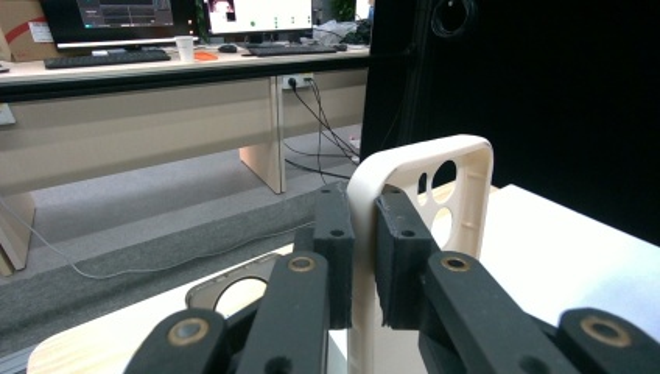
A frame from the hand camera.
What is the distance between the camera and the spot at pixel (x=125, y=329)? Spell it out.
Answer: forty-one centimetres
Does the spot at pixel (x=643, y=292) appear closer to the camera than the spot at pixel (x=249, y=53) in this picture?
Answer: yes
Can you tell how far the spot at pixel (x=161, y=61) is from the camera? Spell it out.
Answer: one hundred forty-three centimetres
Checking: how far is the spot at pixel (x=467, y=55) from my camera right now? Spell it out.
Answer: one hundred thirty centimetres
Not the pixel distance, the real one: how far is the spot at pixel (x=467, y=55) from the spot at pixel (x=161, y=61)? Spell it out.
Answer: one hundred twenty-six centimetres
How far back from the lens is the spot at pixel (x=319, y=78)? Spell it out.
Answer: one hundred seventy-four centimetres
What is the depth value of the spot at pixel (x=259, y=137)? Spell it out.
Answer: one hundred seventy-five centimetres
